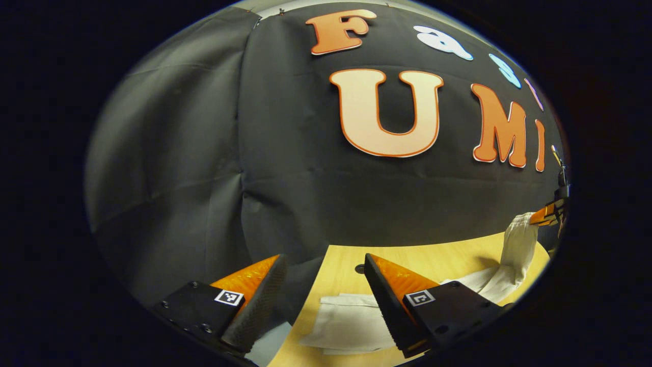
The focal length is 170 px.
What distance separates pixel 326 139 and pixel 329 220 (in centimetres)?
30.8

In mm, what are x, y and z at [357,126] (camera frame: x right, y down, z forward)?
(90, -203, 441)

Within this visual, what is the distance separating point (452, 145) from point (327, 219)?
0.504 meters

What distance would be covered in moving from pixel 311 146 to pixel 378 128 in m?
0.211

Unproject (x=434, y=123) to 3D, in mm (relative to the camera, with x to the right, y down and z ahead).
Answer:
(319, -216, 372)

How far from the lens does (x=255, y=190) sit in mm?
471

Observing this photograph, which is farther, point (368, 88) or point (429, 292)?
point (368, 88)

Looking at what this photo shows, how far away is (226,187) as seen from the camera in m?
0.415

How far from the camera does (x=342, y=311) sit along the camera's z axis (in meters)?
0.291

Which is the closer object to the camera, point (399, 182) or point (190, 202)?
point (190, 202)

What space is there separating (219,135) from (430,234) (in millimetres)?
798

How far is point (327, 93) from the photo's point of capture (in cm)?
44.1

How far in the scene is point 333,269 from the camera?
48.2 cm

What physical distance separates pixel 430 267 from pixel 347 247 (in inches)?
13.26

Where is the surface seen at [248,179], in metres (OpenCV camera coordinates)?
(-0.238, -0.030, 0.455)

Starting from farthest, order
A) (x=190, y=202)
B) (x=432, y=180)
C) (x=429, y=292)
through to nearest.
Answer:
(x=432, y=180) > (x=190, y=202) > (x=429, y=292)

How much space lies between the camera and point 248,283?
86mm

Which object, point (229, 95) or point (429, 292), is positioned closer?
point (429, 292)

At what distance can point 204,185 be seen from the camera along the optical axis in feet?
1.146

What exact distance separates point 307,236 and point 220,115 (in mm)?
537

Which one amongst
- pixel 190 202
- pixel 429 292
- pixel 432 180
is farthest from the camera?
pixel 432 180

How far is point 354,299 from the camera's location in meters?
0.324

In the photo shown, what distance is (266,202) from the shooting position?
490mm
